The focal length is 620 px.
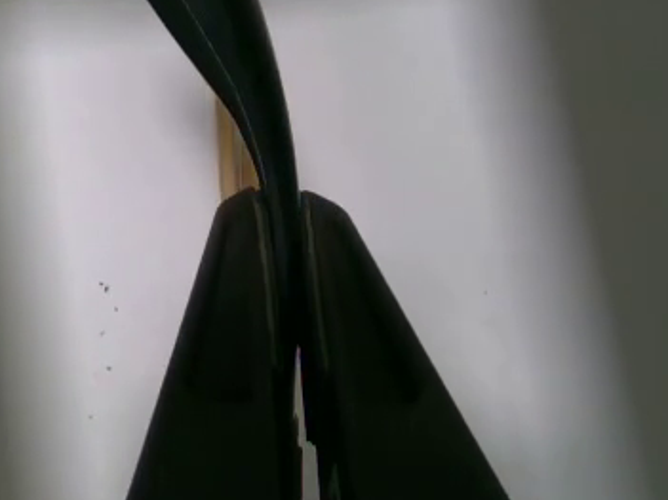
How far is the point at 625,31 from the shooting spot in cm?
23.5

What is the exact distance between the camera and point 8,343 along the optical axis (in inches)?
7.56

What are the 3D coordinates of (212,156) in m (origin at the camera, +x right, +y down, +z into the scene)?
(-0.043, -0.033, 0.211)

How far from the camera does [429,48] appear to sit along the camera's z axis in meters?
0.227

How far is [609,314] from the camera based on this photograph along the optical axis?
223 mm

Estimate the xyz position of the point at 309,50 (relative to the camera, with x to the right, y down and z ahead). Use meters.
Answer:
(-0.009, -0.072, 0.221)

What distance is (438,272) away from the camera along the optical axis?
21.8 cm

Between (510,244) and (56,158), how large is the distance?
0.520 feet

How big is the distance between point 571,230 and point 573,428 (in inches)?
2.57

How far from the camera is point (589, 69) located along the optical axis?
232mm

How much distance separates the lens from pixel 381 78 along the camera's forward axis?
0.223m

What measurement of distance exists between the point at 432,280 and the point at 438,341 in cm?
2.0

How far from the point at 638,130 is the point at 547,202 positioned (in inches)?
1.66

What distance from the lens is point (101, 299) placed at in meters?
0.198

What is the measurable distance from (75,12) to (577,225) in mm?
191

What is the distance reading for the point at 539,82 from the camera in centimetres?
23.0

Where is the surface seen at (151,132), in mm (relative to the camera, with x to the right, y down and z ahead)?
(-64, -41, 207)

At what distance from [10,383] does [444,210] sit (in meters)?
0.158
